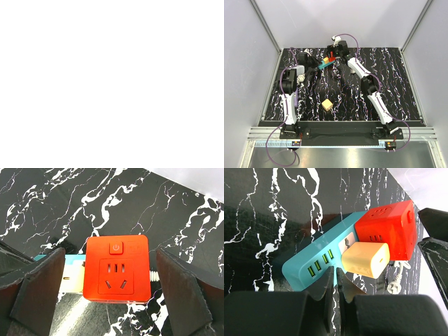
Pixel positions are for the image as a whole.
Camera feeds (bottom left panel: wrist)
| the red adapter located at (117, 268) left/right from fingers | Right 0.7 centimetres. |
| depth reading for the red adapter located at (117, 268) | 15.1 centimetres. |
